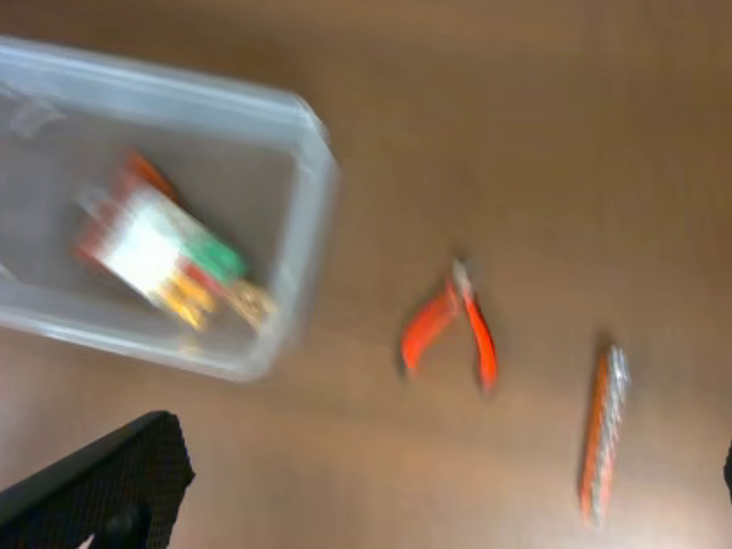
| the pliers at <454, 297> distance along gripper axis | 328 millimeters |
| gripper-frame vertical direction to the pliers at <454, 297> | down |
